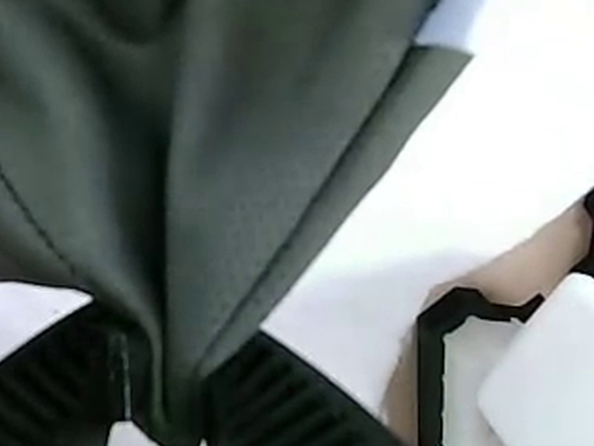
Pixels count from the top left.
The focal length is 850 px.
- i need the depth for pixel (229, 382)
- 11.3 centimeters
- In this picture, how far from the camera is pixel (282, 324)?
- 21.8 centimeters
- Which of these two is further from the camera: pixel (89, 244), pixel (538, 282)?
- pixel (538, 282)
